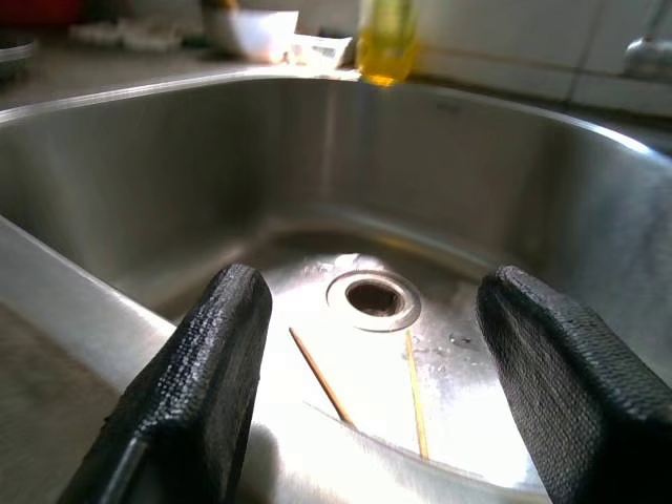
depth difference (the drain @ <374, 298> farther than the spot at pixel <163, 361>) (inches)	16
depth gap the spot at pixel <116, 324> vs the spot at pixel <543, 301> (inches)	2
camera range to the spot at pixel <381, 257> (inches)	21
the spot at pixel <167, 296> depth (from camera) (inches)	17
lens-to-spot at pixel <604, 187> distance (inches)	15
